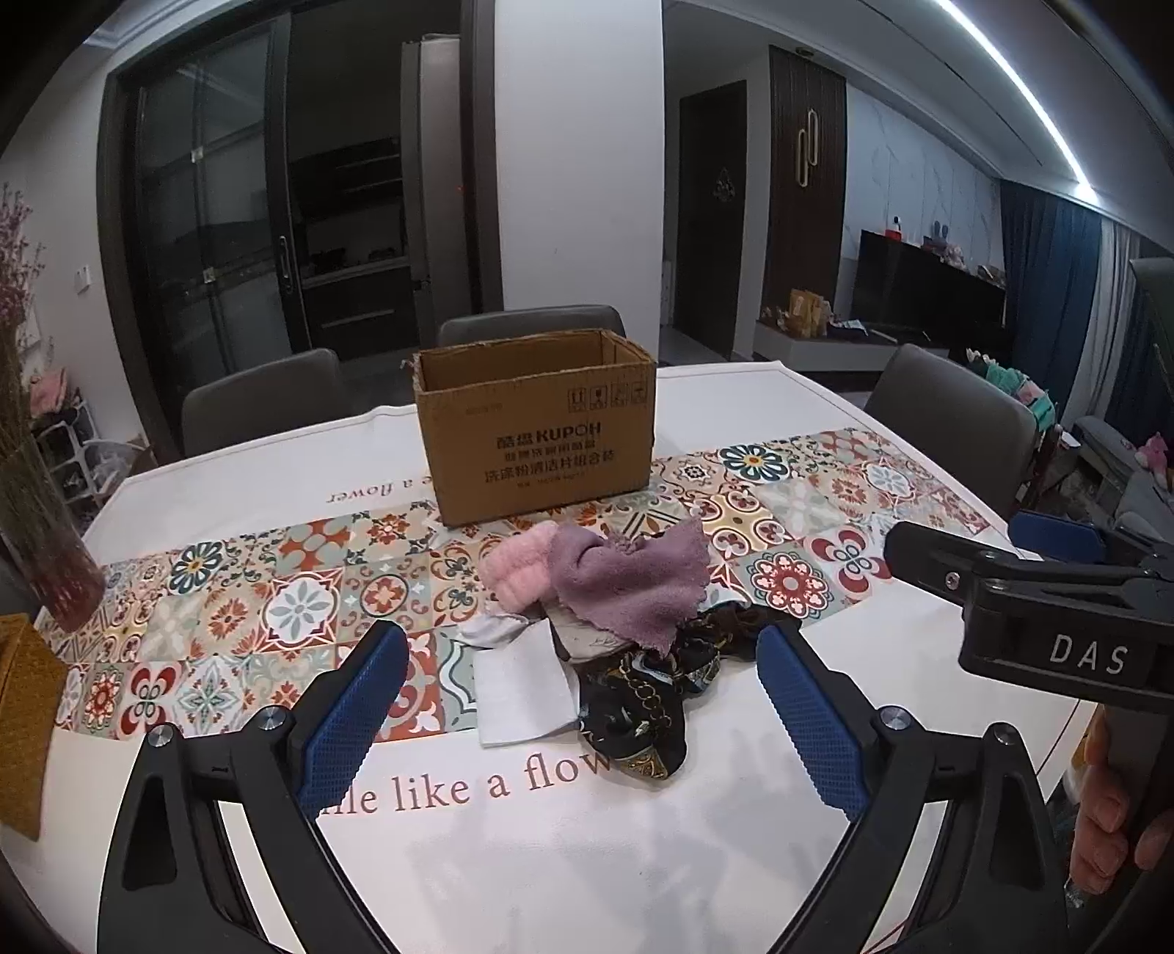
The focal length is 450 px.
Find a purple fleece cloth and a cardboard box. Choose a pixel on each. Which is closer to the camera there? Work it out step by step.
Purple fleece cloth: at (629, 588), depth ≈ 32.1 cm
Cardboard box: at (536, 422), depth ≈ 41.3 cm
Comparison: 32.1 < 41.3
Closer: purple fleece cloth
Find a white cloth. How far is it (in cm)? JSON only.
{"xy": [523, 687], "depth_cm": 30.4}
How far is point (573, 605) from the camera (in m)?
0.32
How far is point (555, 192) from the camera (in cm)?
124.6
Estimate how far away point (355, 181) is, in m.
2.46
